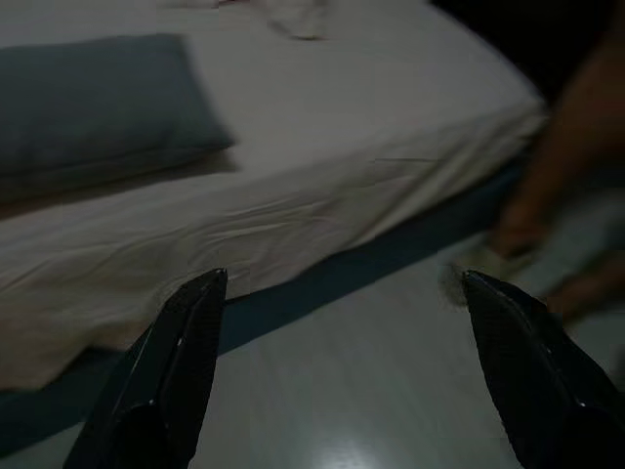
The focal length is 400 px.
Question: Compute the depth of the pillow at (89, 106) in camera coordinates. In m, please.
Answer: ~0.474 m

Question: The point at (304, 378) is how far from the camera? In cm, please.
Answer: ~85.2 cm

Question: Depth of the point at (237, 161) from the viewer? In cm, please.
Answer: ~59.2 cm

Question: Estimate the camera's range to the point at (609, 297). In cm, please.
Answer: ~81.1 cm

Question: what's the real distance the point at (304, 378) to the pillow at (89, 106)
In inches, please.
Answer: ~25.6 in

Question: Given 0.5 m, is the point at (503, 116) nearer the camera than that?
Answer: no

